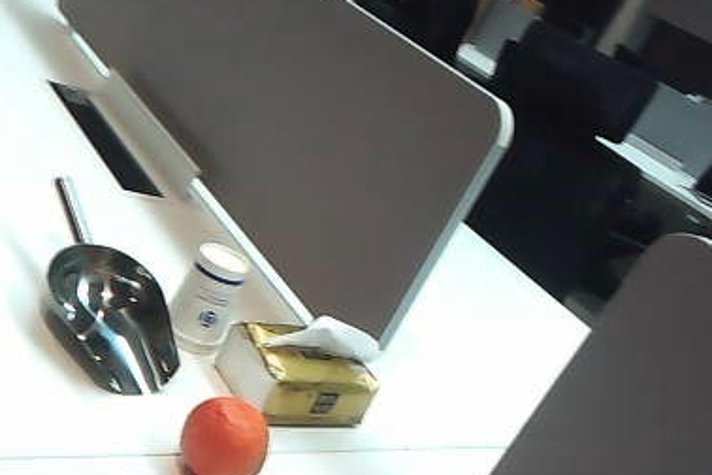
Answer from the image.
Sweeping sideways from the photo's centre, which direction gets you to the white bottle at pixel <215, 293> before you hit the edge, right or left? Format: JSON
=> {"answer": "left"}
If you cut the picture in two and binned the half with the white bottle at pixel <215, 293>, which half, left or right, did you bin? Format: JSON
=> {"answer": "left"}
